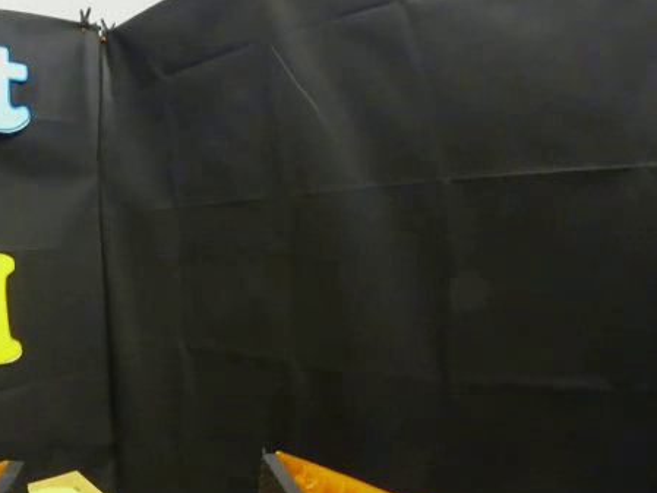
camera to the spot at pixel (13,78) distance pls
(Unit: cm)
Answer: around 82.1 cm
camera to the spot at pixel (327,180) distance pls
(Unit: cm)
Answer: around 73.7 cm
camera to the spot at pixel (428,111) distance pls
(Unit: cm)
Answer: around 65.8 cm
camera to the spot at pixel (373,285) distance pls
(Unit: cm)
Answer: around 70.3 cm
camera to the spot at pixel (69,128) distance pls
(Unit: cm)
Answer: around 94.4 cm
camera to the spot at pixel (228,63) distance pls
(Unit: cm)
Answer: around 82.5 cm
